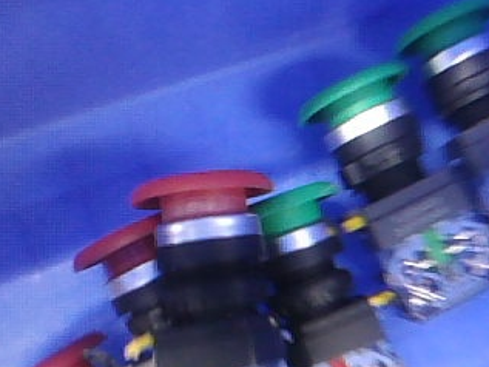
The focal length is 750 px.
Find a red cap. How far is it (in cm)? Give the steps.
Pixel: (216, 191)
Edges: (133, 203), (272, 186)
Size in pixels = sqrt((272 - 133)^2 + (203 - 186)^2) = 140 px
Real size ≈ 3.7 cm
Distance from the camera = focal length * real size / size in pixels = 750 * 3.7 / 140 = 19.8 cm
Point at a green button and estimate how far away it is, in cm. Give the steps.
Pixel: (463, 20)
Edges: (441, 9), (457, 42)
Size in pixels = sqrt((457 - 441)^2 + (42 - 9)^2) = 37 px
Real size ≈ 1.1 cm
Distance from the camera = focal length * real size / size in pixels = 750 * 1.1 / 37 = 22.3 cm
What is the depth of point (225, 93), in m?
0.256
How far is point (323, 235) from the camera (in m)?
0.227
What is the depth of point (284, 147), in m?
0.257
